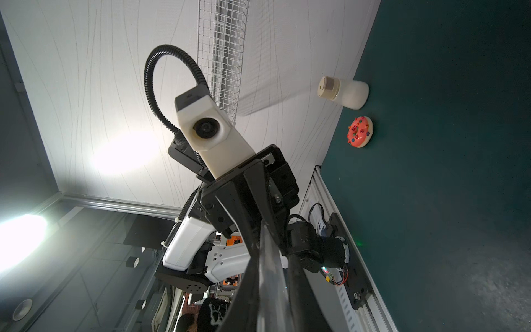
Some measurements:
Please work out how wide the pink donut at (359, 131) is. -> 57mm
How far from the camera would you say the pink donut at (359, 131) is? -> 416mm
